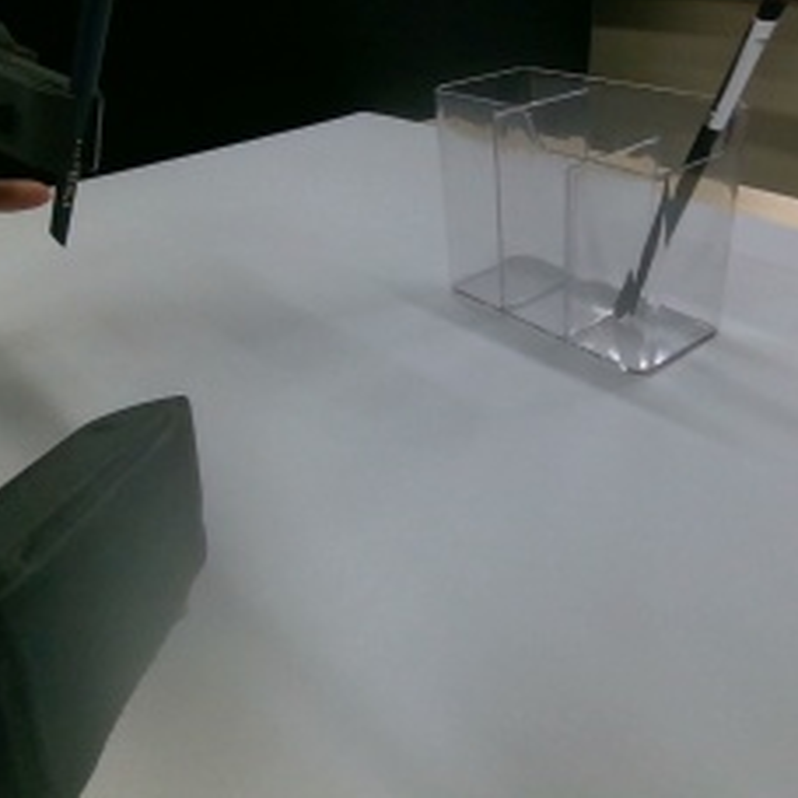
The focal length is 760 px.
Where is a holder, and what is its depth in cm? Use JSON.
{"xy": [589, 218], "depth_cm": 29.7}
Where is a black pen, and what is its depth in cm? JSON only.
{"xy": [666, 215], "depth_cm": 27.8}
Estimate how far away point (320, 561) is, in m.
0.233
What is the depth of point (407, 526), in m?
0.244
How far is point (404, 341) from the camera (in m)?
0.349
